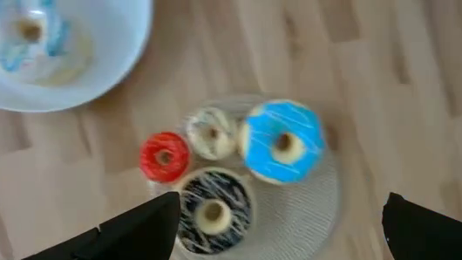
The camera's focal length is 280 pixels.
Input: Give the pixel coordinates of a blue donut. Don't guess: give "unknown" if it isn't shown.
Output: x=282, y=143
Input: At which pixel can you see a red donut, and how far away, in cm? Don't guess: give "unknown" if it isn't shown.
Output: x=165, y=157, 25.3 centimeters
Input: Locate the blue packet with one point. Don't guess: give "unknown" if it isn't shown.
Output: unknown
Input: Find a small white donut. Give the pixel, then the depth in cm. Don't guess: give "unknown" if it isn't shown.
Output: x=211, y=133, 26.1 centimeters
